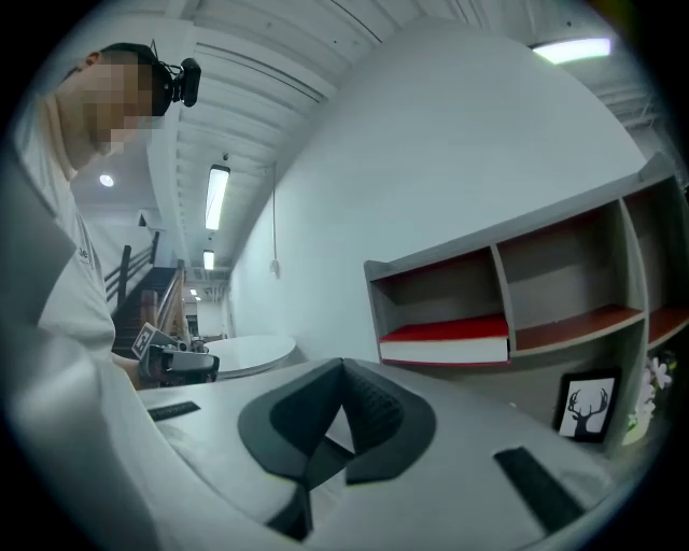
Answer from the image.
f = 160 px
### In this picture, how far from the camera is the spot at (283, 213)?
About 48.0 in.

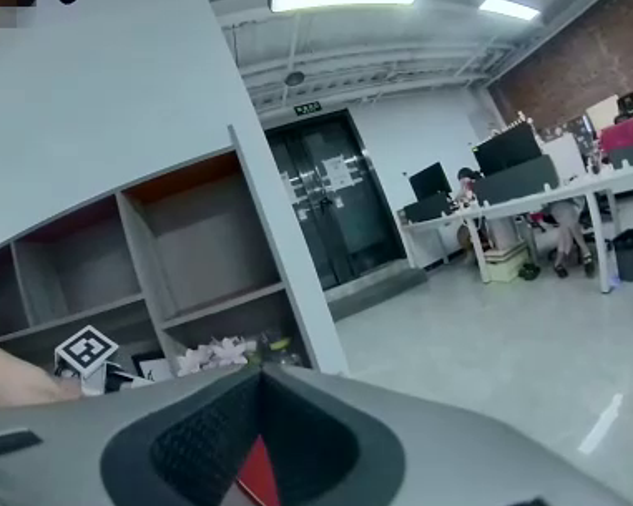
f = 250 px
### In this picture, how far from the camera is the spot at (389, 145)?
About 140.0 in.

